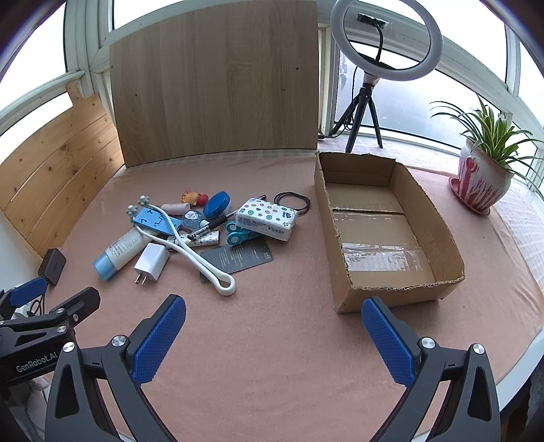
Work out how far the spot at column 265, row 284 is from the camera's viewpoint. The camera is 25.0 centimetres from the spot at column 265, row 284.
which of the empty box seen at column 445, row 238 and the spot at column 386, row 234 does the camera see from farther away The more distant is the spot at column 386, row 234.
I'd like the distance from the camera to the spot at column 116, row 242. 26.2 centimetres or so.
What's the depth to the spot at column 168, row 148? Depth: 47.5 centimetres.
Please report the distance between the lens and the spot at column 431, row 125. I'd estimate 53.0 centimetres.
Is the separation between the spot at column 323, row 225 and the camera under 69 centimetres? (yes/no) yes
